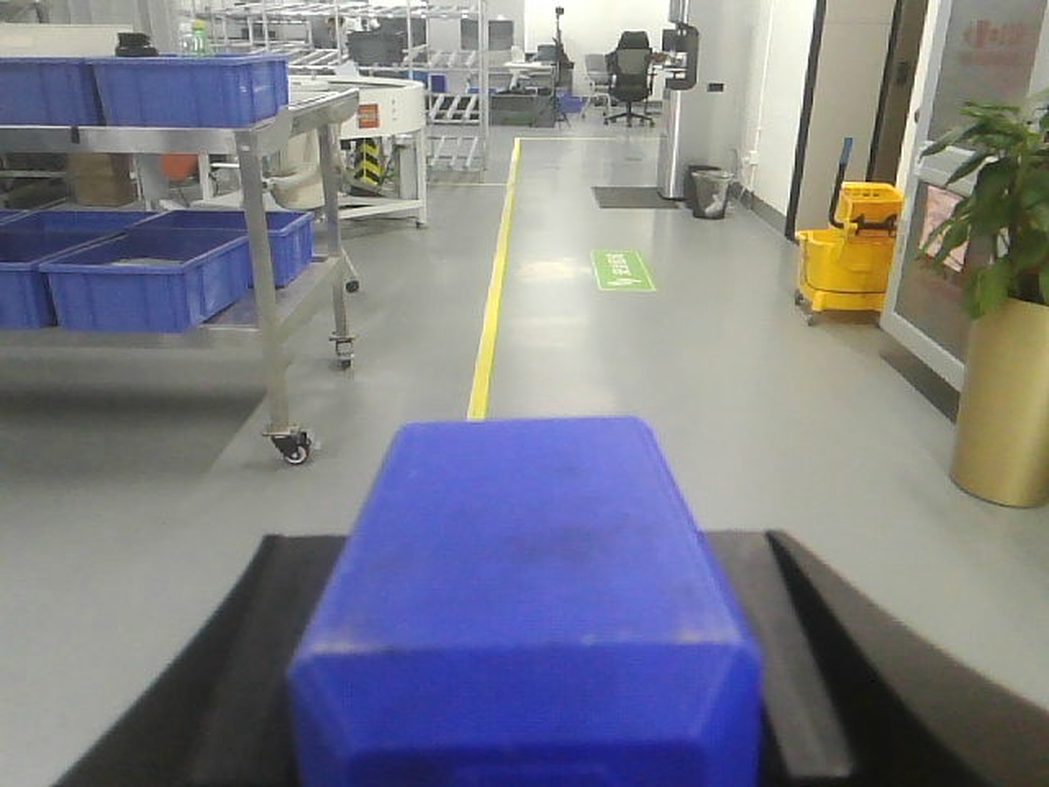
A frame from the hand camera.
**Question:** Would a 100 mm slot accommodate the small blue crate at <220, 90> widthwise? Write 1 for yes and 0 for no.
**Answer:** 0

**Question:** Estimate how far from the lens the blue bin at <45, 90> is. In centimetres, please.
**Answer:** The depth is 186 cm.

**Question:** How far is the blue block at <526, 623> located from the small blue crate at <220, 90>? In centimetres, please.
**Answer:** 202 cm or so.

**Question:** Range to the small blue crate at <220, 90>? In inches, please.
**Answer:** Roughly 73 in from the viewpoint.

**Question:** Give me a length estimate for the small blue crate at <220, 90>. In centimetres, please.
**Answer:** Around 43 cm, longest side.

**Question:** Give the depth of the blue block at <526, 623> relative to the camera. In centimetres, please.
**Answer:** Somewhere near 7 cm.

